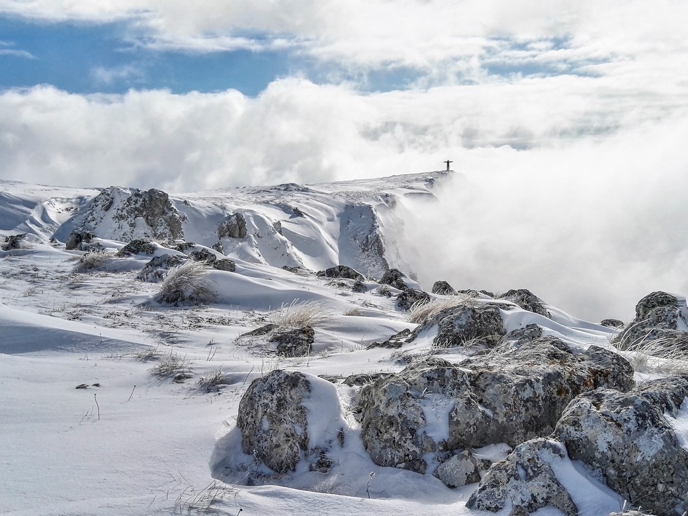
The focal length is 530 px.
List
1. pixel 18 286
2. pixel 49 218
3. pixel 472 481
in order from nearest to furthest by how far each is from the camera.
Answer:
pixel 472 481
pixel 18 286
pixel 49 218

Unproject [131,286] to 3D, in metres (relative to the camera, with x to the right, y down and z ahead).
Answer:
(-3.12, 0.41, 7.91)

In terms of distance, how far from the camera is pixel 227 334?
18.8 feet

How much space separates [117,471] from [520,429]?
1934mm

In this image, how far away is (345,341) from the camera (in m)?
5.72

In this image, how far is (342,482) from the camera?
2.51 metres

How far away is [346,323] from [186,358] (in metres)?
2.34

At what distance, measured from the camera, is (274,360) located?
4568mm

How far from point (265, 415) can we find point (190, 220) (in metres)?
27.6

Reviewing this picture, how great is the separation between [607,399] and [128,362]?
11.7 ft

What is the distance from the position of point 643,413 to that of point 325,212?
38728mm

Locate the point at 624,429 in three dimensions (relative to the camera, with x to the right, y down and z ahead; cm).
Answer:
(117, 71, 218)

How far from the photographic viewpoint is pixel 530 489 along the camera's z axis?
2056mm

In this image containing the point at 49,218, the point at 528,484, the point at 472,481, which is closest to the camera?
the point at 528,484

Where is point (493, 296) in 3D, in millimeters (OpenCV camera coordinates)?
(2718, 705, 9603)

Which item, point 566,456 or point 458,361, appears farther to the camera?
point 458,361

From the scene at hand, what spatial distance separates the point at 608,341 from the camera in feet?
16.3

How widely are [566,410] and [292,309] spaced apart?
4206 mm

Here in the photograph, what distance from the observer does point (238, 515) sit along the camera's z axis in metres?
2.06

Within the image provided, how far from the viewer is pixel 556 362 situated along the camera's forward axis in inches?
119

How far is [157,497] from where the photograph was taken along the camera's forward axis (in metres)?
2.16

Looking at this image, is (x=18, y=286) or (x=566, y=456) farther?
(x=18, y=286)
